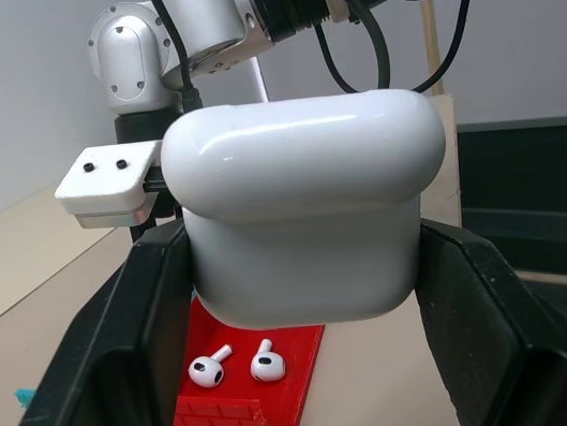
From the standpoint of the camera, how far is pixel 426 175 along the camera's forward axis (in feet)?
0.246

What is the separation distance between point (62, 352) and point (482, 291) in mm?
65

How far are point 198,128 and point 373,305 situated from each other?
51 millimetres

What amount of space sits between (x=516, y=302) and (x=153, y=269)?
58 millimetres

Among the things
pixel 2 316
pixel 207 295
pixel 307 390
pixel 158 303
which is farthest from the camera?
pixel 2 316

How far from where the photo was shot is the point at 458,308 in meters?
0.076

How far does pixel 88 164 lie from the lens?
21.2cm

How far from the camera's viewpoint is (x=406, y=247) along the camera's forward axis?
88mm

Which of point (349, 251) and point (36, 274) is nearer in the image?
point (349, 251)

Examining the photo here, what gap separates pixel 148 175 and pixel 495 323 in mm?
179

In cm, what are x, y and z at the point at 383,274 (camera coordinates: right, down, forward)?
(2.0, 1.3, 8.9)

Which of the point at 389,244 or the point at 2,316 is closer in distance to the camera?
the point at 389,244

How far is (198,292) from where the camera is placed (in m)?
0.093

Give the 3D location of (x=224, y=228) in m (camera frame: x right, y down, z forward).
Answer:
(-0.012, 0.003, 0.083)

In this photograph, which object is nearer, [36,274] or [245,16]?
[245,16]

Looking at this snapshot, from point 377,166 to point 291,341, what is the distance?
19.4cm

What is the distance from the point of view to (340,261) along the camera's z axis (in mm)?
87

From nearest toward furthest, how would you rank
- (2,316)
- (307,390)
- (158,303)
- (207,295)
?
(158,303) < (207,295) < (307,390) < (2,316)

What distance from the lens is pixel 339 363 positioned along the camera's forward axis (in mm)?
221

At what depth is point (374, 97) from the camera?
75 mm

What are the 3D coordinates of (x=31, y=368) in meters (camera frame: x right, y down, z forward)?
(-0.174, 0.108, 0.280)

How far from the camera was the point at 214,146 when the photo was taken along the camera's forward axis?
0.235 ft

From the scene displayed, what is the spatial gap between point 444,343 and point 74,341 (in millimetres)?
65
